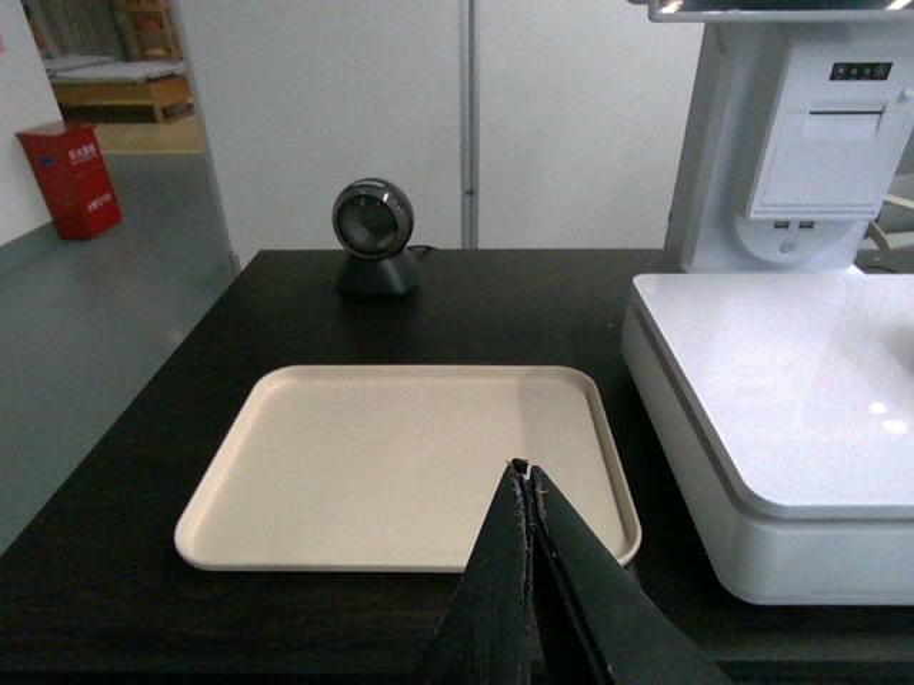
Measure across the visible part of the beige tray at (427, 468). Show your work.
True size ≈ 30.5 cm
Opposite edges: (209, 467), (622, 470)
Apparent size = √((622 - 209)² + (470 - 467)²) = 413 px
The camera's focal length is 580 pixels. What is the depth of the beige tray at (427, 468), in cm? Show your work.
Distance from the camera = focal length · true size / apparent size = 580 · 30.5 / 413 = 42.8 cm
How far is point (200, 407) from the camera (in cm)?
51.3
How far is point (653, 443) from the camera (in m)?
0.461
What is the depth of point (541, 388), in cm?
52.3
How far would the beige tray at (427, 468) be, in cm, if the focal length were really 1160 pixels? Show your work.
Distance from the camera = focal length · true size / apparent size = 1160 · 30.5 / 413 = 85.7 cm
